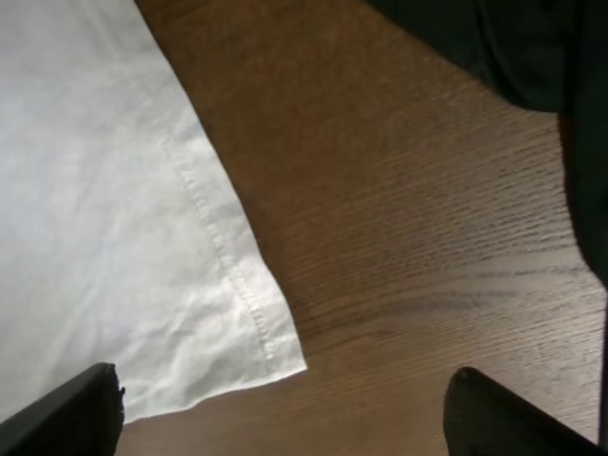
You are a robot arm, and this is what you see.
How far forward, along the gripper's axis, is the dark garment at (604, 43) from the tips of the jaws? Measure in meters. 0.11 m.
The dark garment at (604, 43): how far above or below the gripper axis, as the wrist camera sees it? Measure in meters. 0.06 m up.
What side-to-side motion aligns the claw with the dark garment at (604, 43)? Measure in meters. 0.12 m right.
